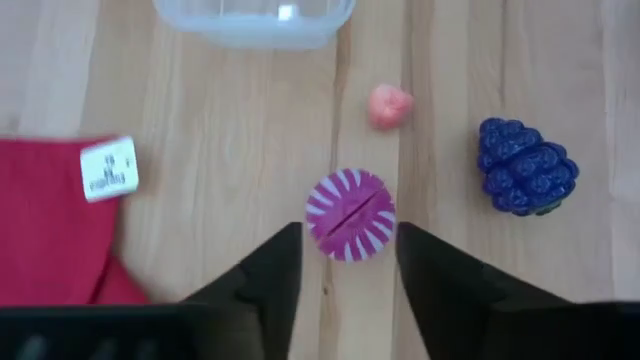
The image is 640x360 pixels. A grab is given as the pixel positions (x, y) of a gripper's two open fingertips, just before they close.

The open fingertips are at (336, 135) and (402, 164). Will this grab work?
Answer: No

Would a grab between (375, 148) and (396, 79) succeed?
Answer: Yes

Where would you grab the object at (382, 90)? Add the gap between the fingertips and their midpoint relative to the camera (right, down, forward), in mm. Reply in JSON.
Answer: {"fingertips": [[352, 99], [418, 127]], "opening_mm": 48, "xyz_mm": [43, -48, 221]}

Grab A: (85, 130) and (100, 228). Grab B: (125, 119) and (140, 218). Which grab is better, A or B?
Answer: B

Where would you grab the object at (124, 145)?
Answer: [[110, 117], [141, 221]]

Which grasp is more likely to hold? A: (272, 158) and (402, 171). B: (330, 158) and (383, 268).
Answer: B

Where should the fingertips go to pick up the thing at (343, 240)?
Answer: [[314, 168], [386, 263]]

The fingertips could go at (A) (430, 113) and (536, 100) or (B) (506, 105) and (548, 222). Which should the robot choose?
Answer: B

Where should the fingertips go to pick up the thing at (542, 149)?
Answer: [[452, 205], [570, 153]]

